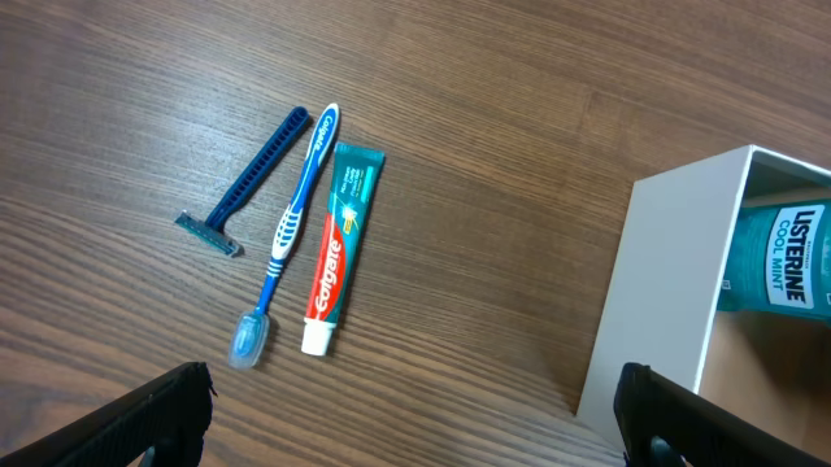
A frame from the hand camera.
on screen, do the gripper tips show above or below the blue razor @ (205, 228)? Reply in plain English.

In the 2D image, the gripper tips are below the blue razor @ (205, 228).

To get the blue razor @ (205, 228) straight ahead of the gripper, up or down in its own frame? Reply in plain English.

In the end effector's frame, the vertical direction toward the blue razor @ (205, 228) is down.

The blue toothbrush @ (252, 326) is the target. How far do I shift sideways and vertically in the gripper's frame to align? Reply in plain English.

The alignment correction needed for the blue toothbrush @ (252, 326) in the end effector's frame is 0.103 meters to the left and 0.098 meters down.

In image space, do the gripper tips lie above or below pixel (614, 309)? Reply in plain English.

In the frame, the gripper tips are below pixel (614, 309).

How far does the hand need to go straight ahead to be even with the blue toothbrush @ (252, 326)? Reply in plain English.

Counting only the direction the gripper points, the blue toothbrush @ (252, 326) is ahead of the jaw tips by 0.143 meters.

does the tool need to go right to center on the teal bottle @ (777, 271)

Yes

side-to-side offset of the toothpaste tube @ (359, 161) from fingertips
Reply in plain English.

Measured sideways from the fingers, the position of the toothpaste tube @ (359, 161) is 0.039 meters to the left.

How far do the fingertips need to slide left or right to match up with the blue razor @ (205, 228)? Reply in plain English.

Relative to the jaws, the side-to-side position of the blue razor @ (205, 228) is 0.135 meters to the left.

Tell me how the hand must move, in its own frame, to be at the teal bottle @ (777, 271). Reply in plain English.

The hand-frame displacement from the fingertips to the teal bottle @ (777, 271) is 0.202 meters to the right, 0.049 meters down and 0.129 meters forward.

